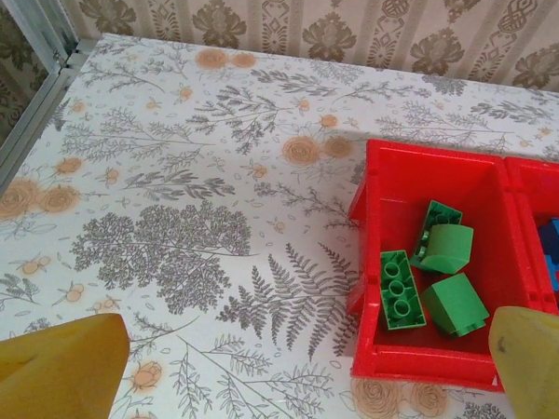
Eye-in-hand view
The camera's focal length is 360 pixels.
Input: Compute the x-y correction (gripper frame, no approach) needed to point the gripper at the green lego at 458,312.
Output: Move 12 centimeters to the right and 13 centimeters down.
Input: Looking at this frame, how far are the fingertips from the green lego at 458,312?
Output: Around 23 centimeters, I'd say.
